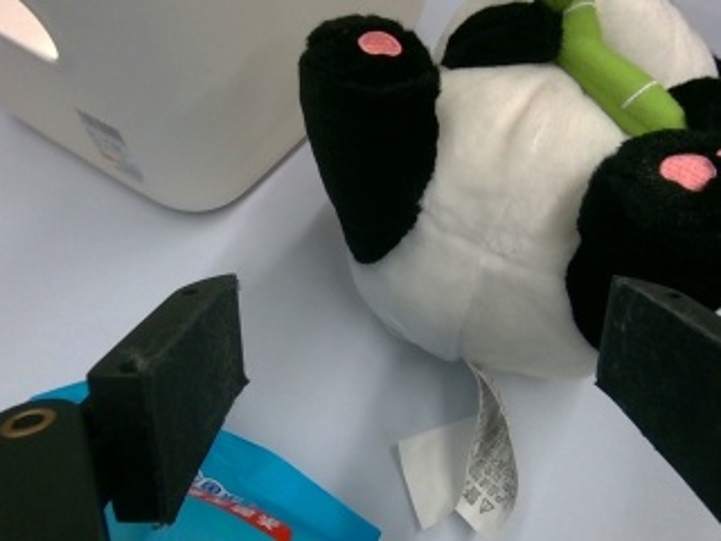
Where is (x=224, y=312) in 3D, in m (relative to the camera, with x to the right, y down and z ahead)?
(-0.026, 0.008, 0.093)

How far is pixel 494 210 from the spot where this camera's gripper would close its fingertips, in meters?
0.060

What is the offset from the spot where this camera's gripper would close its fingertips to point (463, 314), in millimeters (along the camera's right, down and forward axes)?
(23, 8, 60)

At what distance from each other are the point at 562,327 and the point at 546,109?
7.4 centimetres

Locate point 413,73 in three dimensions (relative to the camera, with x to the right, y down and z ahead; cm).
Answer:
(1.7, -6.2, 15.2)

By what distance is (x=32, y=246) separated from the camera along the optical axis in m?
0.247

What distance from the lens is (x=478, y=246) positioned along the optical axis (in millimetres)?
162

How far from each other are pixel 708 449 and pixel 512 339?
0.334ft

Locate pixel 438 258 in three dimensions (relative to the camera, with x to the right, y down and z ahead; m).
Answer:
(0.027, -0.004, 0.169)

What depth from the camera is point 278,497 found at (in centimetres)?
16.6

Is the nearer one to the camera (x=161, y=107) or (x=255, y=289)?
(x=161, y=107)

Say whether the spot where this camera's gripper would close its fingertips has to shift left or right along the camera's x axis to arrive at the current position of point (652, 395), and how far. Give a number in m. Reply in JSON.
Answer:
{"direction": "right", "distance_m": 0.037}

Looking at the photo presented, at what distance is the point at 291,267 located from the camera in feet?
0.822

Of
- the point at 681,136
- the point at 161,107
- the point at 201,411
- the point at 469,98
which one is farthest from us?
the point at 161,107

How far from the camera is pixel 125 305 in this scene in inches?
9.21

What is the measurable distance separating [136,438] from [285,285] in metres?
0.178

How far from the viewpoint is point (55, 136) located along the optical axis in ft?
0.864

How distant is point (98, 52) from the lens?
17.6 cm

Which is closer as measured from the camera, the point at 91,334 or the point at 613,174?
the point at 613,174

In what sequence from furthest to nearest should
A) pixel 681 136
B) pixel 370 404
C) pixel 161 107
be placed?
pixel 370 404, pixel 161 107, pixel 681 136

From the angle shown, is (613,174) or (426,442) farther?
(426,442)

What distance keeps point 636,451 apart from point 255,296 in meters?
0.190

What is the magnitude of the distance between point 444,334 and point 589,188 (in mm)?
73

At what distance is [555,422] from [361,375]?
3.57 inches

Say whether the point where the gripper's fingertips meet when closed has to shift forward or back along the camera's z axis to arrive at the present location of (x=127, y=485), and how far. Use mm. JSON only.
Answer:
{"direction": "back", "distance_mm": 44}

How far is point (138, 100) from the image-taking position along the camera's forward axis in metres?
0.191

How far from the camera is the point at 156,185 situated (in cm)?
24.1
